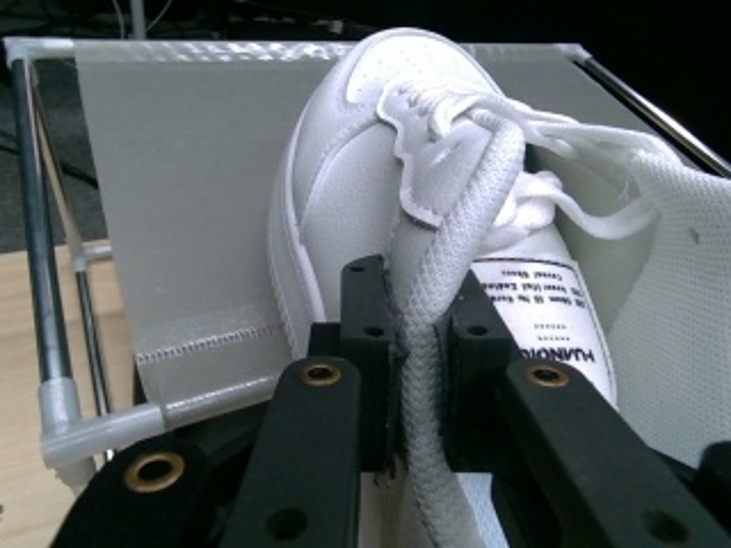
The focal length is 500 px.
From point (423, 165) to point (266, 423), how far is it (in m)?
0.084

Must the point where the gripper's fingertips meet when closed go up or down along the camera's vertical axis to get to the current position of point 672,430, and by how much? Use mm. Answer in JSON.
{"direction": "down", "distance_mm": 23}

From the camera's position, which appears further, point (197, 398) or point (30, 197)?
point (30, 197)

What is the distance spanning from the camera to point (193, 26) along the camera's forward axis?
6.192 ft

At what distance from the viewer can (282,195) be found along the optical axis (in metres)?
0.183

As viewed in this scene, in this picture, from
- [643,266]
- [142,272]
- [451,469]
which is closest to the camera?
[451,469]

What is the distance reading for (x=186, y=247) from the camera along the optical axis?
218 millimetres

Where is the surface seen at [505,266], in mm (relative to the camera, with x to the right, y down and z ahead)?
(31, -2, 110)

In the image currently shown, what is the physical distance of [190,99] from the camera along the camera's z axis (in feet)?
0.963

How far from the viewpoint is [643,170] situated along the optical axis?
0.108 metres

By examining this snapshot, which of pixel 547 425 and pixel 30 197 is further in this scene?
pixel 30 197

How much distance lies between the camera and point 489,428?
80 millimetres

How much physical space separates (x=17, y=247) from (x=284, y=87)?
3.693 ft

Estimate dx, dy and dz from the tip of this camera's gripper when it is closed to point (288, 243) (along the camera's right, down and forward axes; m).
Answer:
(-0.036, -0.019, 0.065)

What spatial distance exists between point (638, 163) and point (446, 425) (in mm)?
74

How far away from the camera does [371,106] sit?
16.8cm

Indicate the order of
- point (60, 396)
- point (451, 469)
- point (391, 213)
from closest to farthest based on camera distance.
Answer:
point (451, 469), point (391, 213), point (60, 396)

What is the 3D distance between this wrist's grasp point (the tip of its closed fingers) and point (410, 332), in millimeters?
24

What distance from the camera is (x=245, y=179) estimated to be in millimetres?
257

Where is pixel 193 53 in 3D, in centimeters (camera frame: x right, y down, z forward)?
(-11.4, -14.6, 32.5)

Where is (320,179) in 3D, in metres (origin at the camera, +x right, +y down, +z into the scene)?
(-0.015, -0.032, 0.165)

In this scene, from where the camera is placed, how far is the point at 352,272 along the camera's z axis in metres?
0.110

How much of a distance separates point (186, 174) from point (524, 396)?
0.735 feet

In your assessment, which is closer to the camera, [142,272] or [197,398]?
[197,398]

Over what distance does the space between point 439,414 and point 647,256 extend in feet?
0.200

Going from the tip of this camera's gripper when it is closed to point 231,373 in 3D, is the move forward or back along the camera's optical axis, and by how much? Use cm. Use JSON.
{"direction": "forward", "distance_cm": 6.7}

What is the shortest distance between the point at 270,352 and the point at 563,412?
0.140 m
